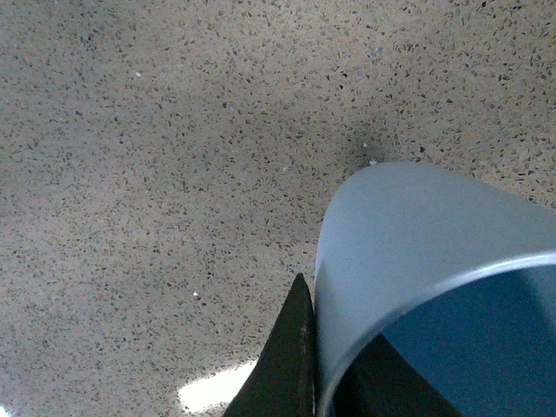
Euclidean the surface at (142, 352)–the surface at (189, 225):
3.9 inches
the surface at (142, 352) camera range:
9.3 inches
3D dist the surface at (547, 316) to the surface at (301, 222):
4.7 inches
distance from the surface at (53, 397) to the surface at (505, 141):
13.4 inches
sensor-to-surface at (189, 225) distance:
8.4 inches
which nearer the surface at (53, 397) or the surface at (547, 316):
the surface at (547, 316)
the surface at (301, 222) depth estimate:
7.9 inches
